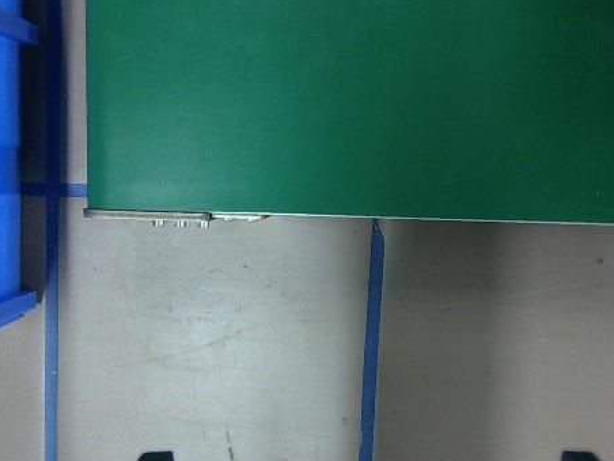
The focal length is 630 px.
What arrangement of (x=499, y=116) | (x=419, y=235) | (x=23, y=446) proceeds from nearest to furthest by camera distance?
(x=499, y=116), (x=419, y=235), (x=23, y=446)

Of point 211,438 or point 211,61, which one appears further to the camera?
point 211,438

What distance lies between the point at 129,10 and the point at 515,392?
0.372 meters

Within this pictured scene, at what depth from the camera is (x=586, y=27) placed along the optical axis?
37.3cm

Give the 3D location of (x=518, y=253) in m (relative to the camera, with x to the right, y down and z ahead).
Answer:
(0.153, 0.017, 0.453)

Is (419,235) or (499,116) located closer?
(499,116)

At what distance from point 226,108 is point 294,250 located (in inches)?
4.85

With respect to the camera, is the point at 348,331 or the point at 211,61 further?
the point at 348,331

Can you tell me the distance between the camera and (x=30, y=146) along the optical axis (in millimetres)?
467

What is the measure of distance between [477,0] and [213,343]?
0.971ft

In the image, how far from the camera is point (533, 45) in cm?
37.6

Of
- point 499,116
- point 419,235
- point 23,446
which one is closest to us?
point 499,116

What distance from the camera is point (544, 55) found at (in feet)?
1.233

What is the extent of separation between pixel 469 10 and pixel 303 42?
10.1 centimetres

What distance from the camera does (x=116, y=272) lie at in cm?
47.1

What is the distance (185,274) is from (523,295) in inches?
9.80

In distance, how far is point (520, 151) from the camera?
38.1 cm

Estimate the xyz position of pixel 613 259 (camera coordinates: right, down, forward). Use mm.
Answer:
(222, 21, 450)

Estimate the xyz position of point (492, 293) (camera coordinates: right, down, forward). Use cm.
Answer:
(13.6, 4.6, 45.7)

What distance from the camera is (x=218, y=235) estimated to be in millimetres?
464

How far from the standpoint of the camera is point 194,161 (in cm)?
39.1

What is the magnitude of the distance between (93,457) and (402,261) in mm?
279

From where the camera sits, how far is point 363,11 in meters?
0.379
